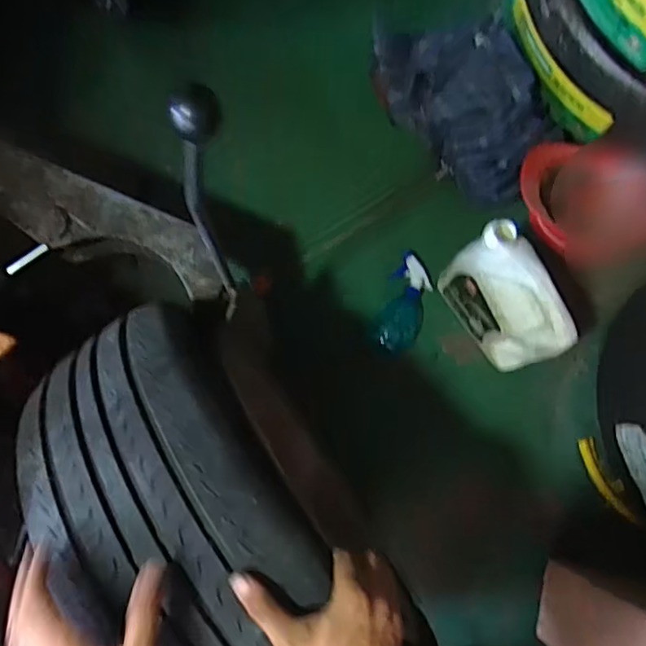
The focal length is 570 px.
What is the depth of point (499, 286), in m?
0.926
